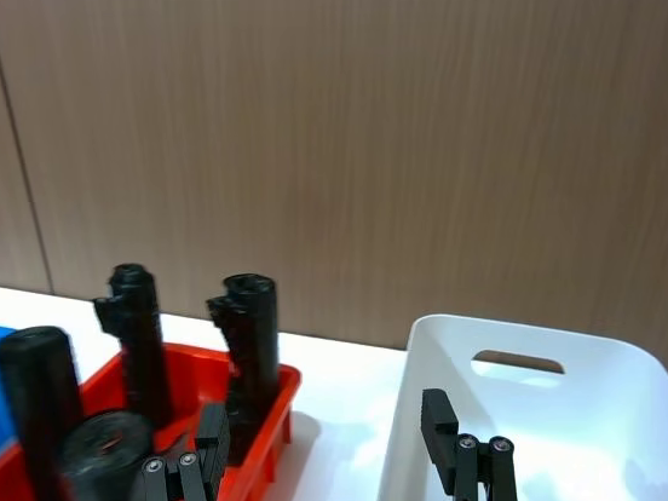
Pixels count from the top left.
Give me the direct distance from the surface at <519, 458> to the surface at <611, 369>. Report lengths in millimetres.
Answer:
113 mm
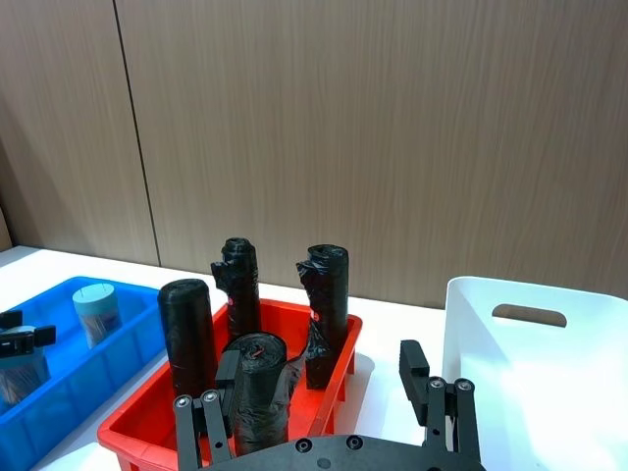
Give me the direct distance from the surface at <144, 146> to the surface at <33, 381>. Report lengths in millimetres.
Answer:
414 mm
